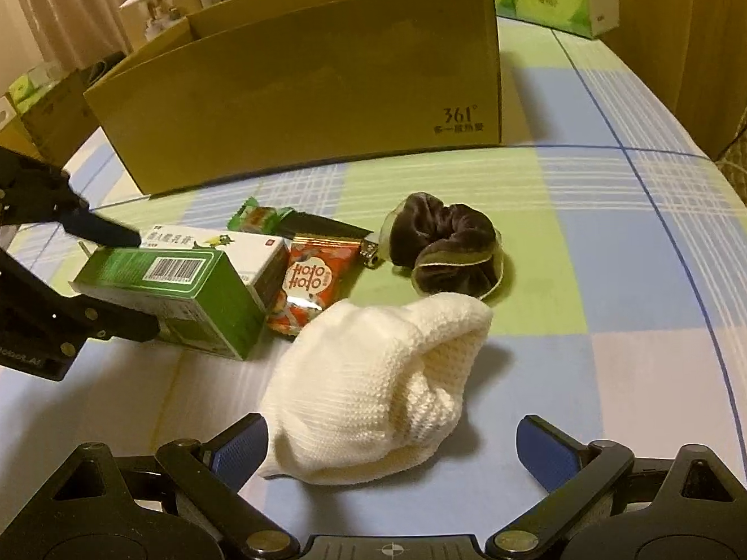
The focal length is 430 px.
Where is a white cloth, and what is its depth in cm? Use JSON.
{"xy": [363, 397], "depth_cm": 13.7}
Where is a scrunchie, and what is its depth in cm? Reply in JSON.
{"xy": [450, 250], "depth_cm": 19.7}
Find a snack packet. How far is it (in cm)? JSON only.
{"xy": [319, 260], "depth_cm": 23.0}
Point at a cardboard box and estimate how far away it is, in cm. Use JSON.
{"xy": [363, 61], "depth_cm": 24.5}
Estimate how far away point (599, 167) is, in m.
0.27
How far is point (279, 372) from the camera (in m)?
0.18
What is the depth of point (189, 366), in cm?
22.1
